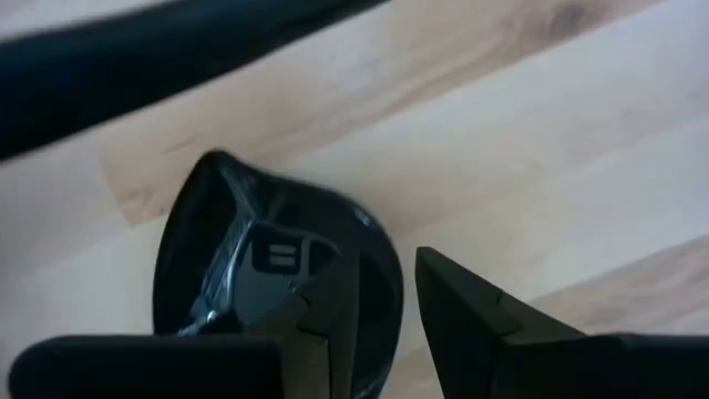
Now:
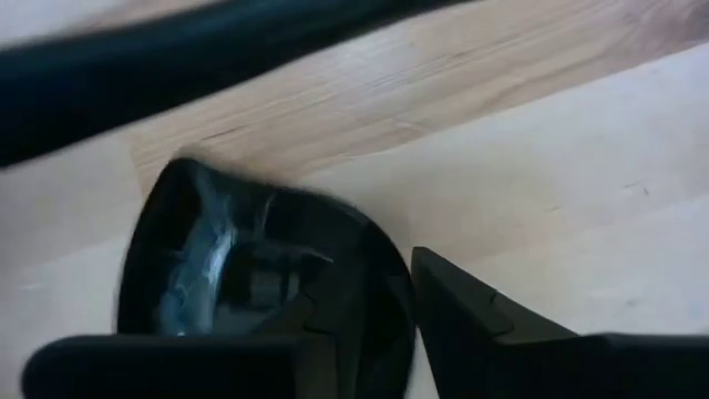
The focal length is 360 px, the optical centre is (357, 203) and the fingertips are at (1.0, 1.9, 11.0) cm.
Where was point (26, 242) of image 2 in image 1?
[22, 251]
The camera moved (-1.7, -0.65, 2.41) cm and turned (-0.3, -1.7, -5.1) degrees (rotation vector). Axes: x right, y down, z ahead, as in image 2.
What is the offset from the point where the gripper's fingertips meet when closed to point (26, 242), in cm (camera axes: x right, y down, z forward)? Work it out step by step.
In image 1: (22, 251)
Lens distortion: small
With the camera's turn undone = (22, 251) rotated by (0.3, 1.7, 5.1) degrees = (39, 219)
Parallax in y = 219 - 242 = -23 px
Pixels from centre = 219 - 203 = 16 px
Depth = (focal length · move down - pixels from centre · move ahead) / parallax = (360 · (-0.65) - 16 · 2.41) / (-23) = (-234 - 38.56) / (-23) = -272.56 / (-23) = 11.9 cm
Right of the camera ≈ -11.1 cm
Down from the camera ≈ 1.3 cm
From the fingertips = (right, down, depth) - fingertips = (-11.1, 1.3, 11.9) - (1.0, 1.9, 11.0) = (-12.1, -0.6, 0.9) cm
Between the fingers? no
